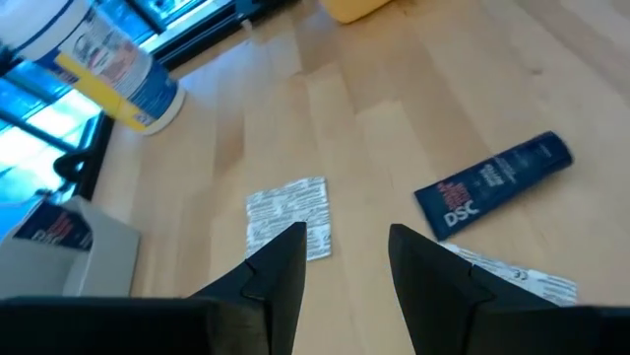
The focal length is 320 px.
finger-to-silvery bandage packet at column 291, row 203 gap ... 8.3 inches
